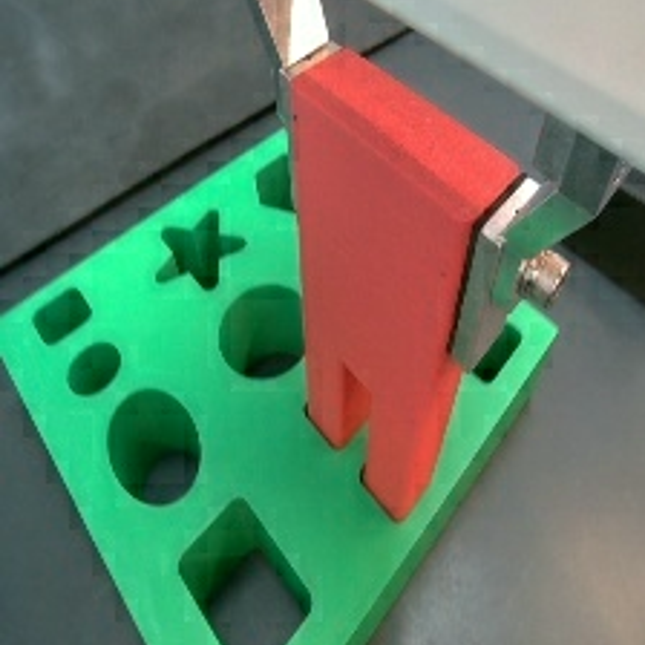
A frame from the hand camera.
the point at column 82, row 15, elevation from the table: 8.3 centimeters
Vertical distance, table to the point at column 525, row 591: 0.0 centimeters
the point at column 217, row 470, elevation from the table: 4.9 centimeters
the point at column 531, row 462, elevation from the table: 0.0 centimeters
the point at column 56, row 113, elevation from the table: 5.1 centimeters
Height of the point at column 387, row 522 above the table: 4.9 centimeters
